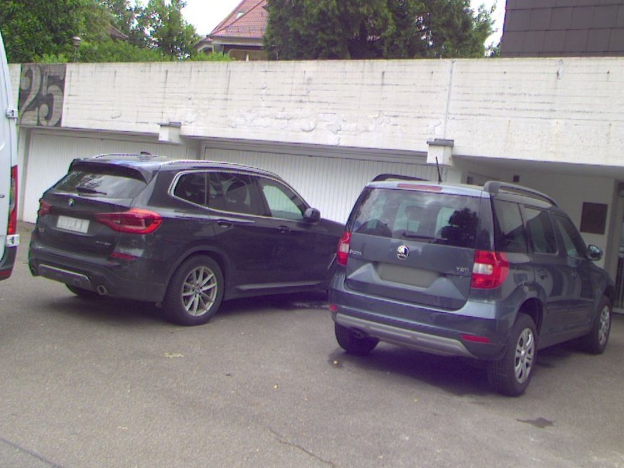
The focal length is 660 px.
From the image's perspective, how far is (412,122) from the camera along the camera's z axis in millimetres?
9559

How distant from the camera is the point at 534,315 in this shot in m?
5.62

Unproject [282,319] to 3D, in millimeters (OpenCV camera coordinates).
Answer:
(-326, 946, 7577)

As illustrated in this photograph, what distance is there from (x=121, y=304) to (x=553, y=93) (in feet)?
19.5

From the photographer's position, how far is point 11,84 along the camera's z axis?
5.60 metres

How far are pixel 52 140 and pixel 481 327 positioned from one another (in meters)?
13.0

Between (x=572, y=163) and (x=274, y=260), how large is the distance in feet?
13.2

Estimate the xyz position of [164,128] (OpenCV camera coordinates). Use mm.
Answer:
(-2663, -1841, 12052)

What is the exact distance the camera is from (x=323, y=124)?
411 inches

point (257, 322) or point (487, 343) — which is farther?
point (257, 322)

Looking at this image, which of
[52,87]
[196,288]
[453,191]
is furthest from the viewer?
[52,87]

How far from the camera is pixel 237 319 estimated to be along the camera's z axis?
290 inches

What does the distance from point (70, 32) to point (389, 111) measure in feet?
32.0

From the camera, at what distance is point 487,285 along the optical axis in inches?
197

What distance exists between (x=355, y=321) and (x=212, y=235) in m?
2.04

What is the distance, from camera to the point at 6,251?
5.58 meters

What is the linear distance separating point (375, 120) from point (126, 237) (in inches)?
191

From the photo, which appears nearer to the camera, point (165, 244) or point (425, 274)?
point (425, 274)

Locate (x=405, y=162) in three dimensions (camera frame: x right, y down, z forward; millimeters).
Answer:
(1477, -1081, 10291)

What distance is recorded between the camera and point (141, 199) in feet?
20.8

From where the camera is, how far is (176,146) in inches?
516

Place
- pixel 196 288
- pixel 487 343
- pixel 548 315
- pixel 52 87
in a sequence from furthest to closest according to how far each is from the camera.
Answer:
pixel 52 87, pixel 196 288, pixel 548 315, pixel 487 343

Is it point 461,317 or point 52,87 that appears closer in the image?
point 461,317
